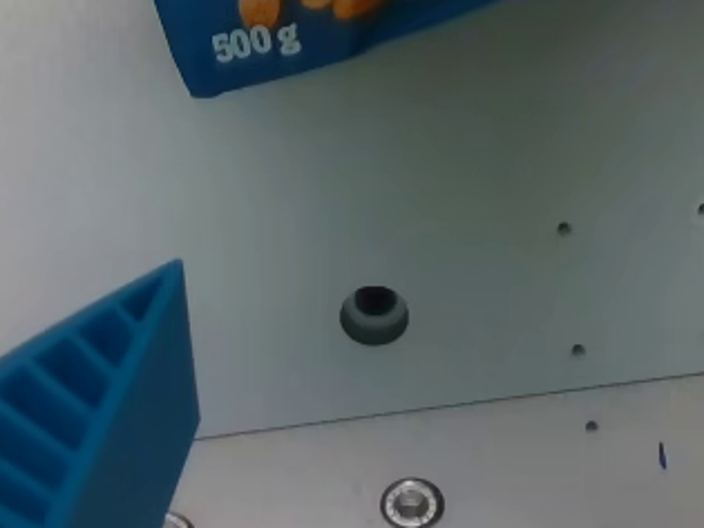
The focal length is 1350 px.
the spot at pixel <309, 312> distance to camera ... 360 mm
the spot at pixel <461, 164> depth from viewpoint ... 339 mm
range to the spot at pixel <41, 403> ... 125 mm
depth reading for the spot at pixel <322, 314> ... 360 mm
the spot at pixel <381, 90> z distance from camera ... 331 mm
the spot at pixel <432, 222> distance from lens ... 347 mm
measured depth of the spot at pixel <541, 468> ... 379 mm
